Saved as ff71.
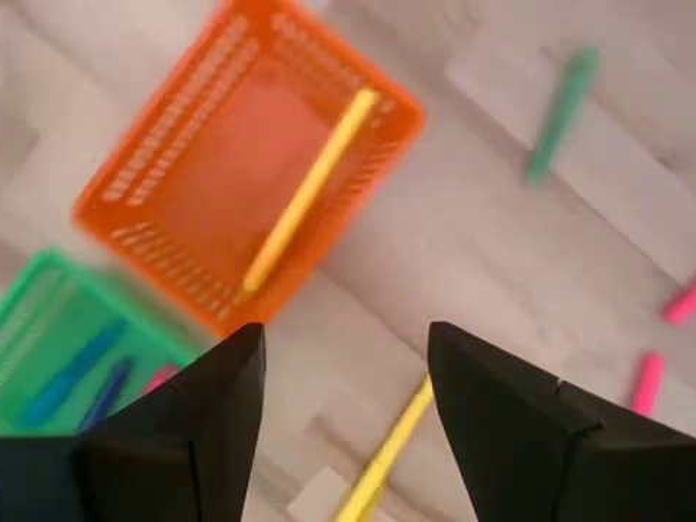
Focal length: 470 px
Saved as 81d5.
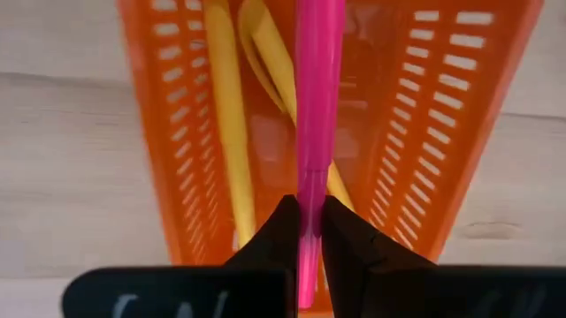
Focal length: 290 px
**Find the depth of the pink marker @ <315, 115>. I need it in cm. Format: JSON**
{"answer_cm": 7.9}

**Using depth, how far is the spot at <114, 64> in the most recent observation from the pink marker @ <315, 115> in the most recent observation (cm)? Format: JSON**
{"answer_cm": 11.0}

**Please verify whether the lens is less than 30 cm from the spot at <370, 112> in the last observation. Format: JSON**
{"answer": true}

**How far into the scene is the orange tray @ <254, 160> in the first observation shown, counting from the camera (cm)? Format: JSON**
{"answer_cm": 28.6}

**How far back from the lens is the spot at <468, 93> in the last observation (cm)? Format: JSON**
{"answer_cm": 10.2}

